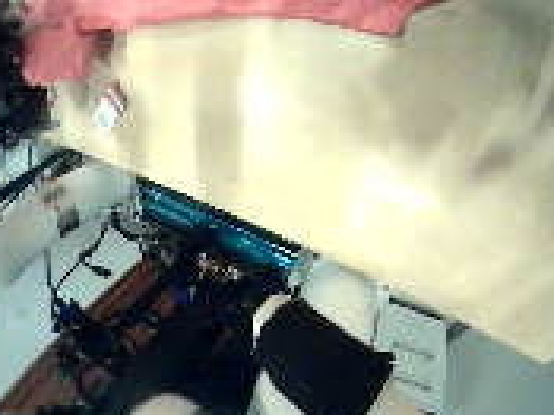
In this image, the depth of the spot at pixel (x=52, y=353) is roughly 0.839 metres.
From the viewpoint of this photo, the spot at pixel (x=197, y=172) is 0.282 metres away.
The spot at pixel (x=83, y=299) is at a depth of 1.225 metres.
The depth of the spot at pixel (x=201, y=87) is 0.226 metres.
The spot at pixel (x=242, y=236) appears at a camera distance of 0.376 metres.
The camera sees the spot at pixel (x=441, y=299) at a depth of 0.224 metres.
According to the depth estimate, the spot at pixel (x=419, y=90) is 0.158 metres from the camera.
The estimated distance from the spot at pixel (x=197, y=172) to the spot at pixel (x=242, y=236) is 0.135 metres.
